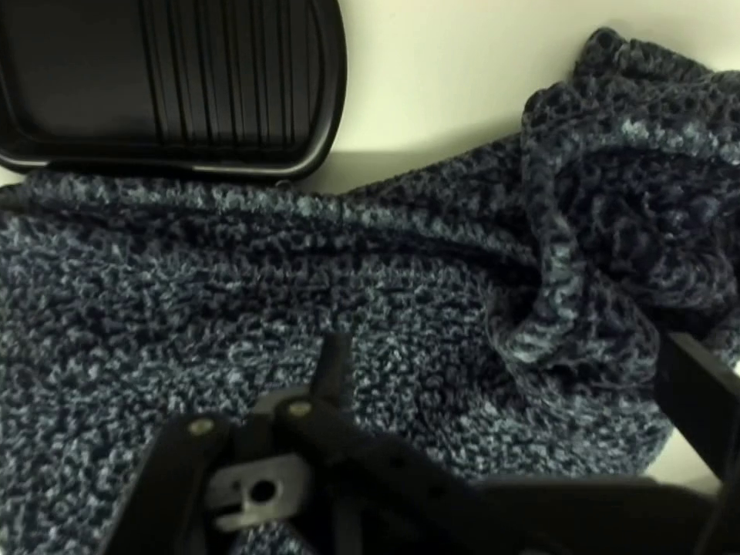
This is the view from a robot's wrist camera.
> What is the direct line distance between the spot at pixel (533, 471) and the spot at pixel (141, 157) (meters)? Number only.
0.362
> What's the range from the camera to the spot at pixel (141, 157) (meters)? Number only.
0.392
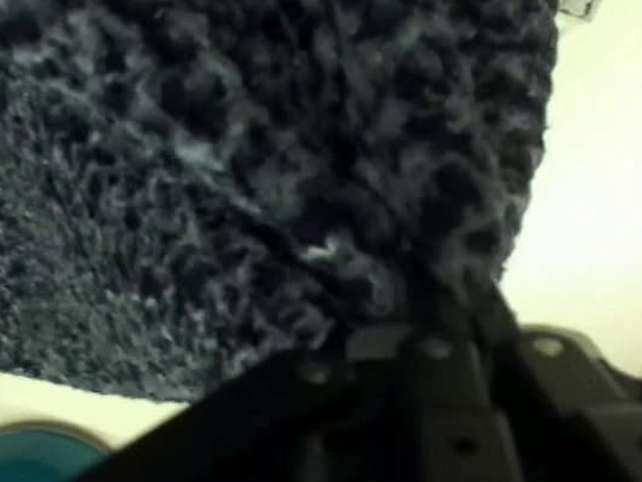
> What is the direct line distance between the spot at pixel (14, 474) and the spot at pixel (471, 470) (meters)? Number only.
0.453
> What's the range from the camera to the spot at pixel (629, 74) (meters)? Number only.
0.441
